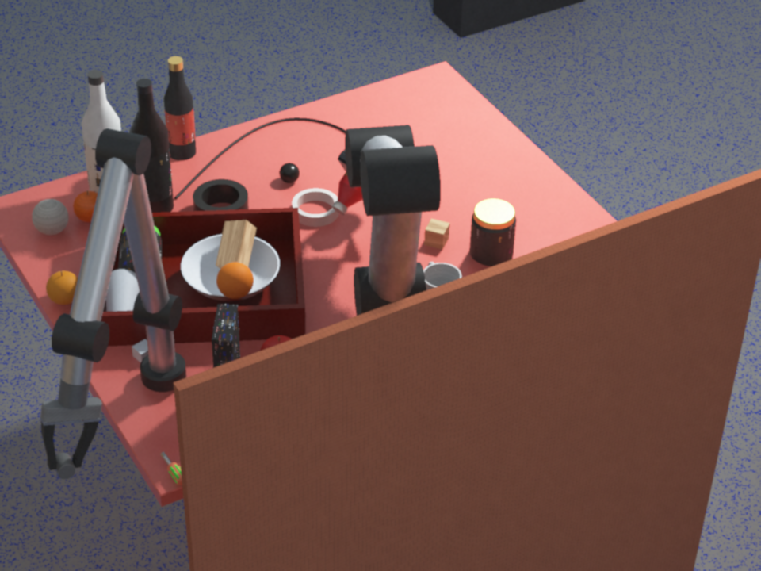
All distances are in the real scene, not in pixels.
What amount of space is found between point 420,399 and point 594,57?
2.920 metres

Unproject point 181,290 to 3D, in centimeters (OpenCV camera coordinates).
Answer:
(-38.3, 1.0, 321.0)

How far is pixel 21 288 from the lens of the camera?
4.540 metres

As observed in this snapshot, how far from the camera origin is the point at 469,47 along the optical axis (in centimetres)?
549.5

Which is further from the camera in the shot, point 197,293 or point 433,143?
point 433,143

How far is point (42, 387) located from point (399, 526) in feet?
5.206

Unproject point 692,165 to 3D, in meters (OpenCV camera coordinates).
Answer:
(0.936, -0.360, 5.020)

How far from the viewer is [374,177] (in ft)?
8.835

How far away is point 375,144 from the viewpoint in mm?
2969

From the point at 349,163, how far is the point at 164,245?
0.458 m

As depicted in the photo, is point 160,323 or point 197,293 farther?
point 197,293

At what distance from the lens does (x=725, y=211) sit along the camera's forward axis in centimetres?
289.0

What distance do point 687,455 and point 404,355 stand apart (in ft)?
2.868

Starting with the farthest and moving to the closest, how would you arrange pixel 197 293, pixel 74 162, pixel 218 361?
pixel 74 162, pixel 197 293, pixel 218 361

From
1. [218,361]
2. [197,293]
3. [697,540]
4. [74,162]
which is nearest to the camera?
[218,361]

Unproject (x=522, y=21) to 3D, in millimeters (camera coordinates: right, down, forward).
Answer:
(478, -886, 5620)

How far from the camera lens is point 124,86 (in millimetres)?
5284

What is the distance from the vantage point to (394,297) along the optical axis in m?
2.942

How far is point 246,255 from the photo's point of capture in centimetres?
321.4

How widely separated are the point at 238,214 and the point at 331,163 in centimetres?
33.0

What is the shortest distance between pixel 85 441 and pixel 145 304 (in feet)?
1.094

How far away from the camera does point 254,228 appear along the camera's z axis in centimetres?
324.2

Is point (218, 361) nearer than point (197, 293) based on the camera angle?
Yes
